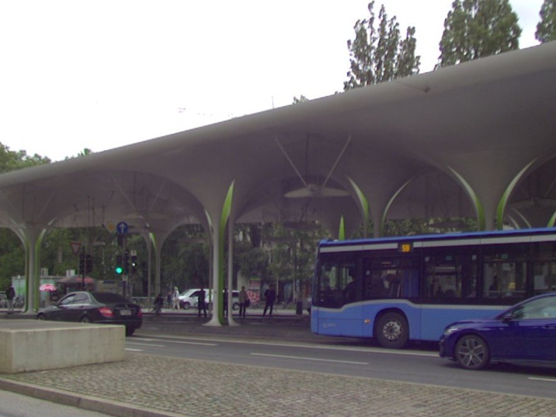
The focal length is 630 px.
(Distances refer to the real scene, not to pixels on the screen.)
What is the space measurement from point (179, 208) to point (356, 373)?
3221 cm

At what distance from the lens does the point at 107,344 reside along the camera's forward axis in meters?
10.7

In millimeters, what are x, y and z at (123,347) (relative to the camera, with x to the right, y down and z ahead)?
(-2722, 2365, 10878)

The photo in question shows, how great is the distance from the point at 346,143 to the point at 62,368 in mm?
14788

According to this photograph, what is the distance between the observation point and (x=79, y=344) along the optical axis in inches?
405

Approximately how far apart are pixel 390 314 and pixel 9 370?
31.3ft

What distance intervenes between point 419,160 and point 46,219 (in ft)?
75.3

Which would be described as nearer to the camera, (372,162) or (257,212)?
(372,162)

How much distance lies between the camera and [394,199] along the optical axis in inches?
1021

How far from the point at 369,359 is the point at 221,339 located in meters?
7.34

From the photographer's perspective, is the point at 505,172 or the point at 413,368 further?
the point at 505,172

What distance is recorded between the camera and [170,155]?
74.8ft

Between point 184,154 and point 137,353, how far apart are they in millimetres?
11590

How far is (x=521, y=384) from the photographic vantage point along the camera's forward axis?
897cm

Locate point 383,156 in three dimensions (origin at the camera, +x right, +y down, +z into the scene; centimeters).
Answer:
(390, -185, 2354)

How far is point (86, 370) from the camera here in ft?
31.6

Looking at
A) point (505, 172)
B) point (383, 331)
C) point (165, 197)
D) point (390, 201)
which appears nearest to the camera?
point (383, 331)

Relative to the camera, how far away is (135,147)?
888 inches

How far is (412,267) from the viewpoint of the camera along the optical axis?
15631 mm

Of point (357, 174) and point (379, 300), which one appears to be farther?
point (357, 174)

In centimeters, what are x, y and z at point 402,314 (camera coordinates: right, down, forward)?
(317, 262, 1583)

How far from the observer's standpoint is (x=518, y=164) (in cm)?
2019

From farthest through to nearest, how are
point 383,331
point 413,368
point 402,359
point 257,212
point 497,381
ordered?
1. point 257,212
2. point 383,331
3. point 402,359
4. point 413,368
5. point 497,381
